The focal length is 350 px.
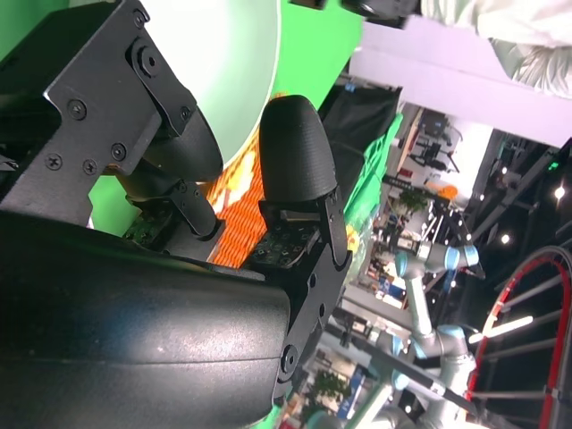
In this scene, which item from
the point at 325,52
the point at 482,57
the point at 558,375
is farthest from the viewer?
the point at 558,375

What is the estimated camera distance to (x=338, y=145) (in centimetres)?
116.2

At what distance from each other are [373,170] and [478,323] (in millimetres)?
5377

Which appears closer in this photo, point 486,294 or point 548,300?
point 548,300

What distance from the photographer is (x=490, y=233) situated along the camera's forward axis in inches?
227.13

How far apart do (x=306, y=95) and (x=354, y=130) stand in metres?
0.53

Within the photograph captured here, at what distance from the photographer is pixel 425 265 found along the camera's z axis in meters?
1.30

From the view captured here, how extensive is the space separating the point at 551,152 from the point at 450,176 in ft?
4.55

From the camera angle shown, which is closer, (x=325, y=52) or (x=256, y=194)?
(x=256, y=194)

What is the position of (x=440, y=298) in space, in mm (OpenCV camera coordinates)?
(2479, 1409, 5762)

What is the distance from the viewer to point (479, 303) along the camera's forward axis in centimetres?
556.6

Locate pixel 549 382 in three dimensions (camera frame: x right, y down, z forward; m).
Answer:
(2.640, 1.737, 3.518)

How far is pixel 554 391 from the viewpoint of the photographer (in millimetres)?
3417

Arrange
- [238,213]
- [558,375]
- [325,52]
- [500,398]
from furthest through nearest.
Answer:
[500,398]
[558,375]
[325,52]
[238,213]

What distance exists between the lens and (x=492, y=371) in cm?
480.2

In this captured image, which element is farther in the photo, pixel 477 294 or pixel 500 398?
pixel 477 294

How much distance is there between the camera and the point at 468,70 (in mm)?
2404

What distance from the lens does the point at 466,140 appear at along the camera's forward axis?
4.99 metres

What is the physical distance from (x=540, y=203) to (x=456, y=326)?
14.685ft

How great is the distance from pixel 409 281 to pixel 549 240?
13.701 ft

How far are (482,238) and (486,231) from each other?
0.14 metres

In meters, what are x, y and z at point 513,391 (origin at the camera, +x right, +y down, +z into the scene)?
(2.739, 2.204, 4.233)

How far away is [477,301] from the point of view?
5.58 meters
